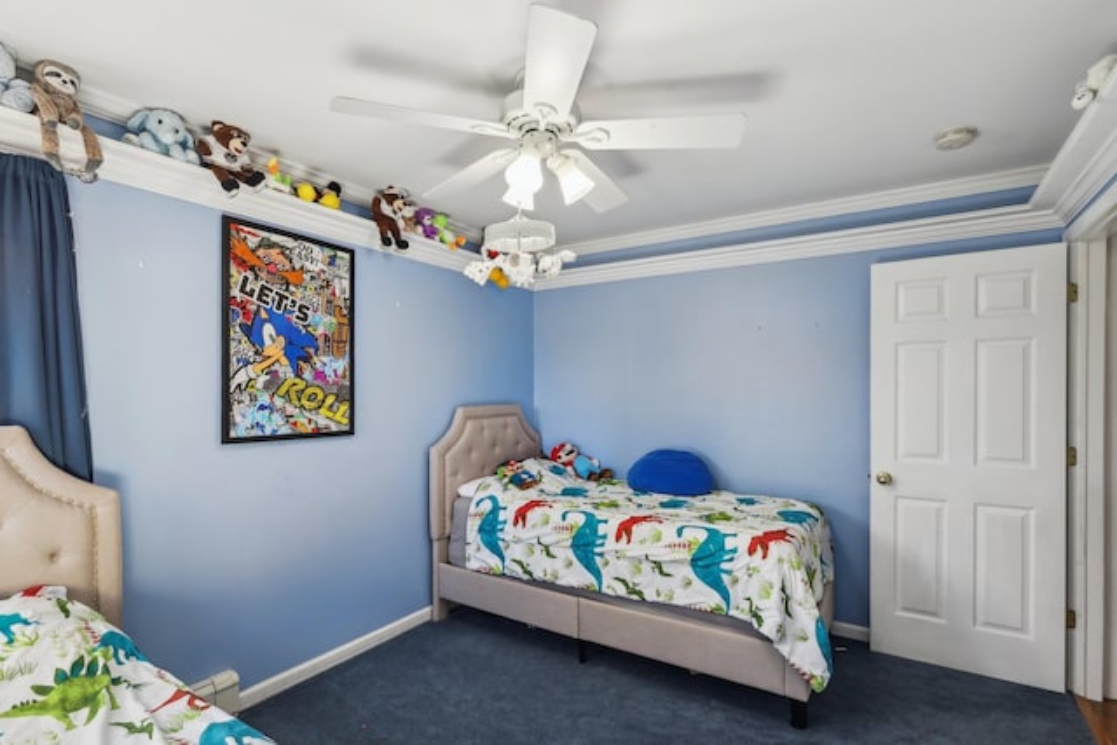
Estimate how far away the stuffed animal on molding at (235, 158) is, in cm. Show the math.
Edges: (212, 121), (238, 191)
Real size ≈ 30.1 cm
Size in pixels = √((238 - 212)² + (191 - 121)²) = 75 px
Focal length ≈ 550 px
Depth = focal length · real size / size in pixels = 550 · 30.1 / 75 = 220.7 cm
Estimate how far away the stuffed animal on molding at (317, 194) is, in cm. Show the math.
Edges: (294, 194), (341, 194)
Real size ≈ 22.8 cm
Size in pixels = 341 - 294 = 47 px
Depth = focal length · real size / size in pixels = 550 · 22.8 / 47 = 266.8 cm
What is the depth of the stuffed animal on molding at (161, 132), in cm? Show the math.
Edges: (122, 135), (200, 162)
Real size ≈ 30.8 cm
Size in pixels = √((200 - 122)² + (162 - 135)²) = 83 px
Depth = focal length · real size / size in pixels = 550 · 30.8 / 83 = 204.1 cm
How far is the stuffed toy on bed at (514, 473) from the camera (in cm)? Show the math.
Edges: (502, 463), (535, 486)
Real size ≈ 24.8 cm
Size in pixels = √((535 - 502)² + (486 - 463)²) = 40 px
Depth = focal length · real size / size in pixels = 550 · 24.8 / 40 = 341.0 cm
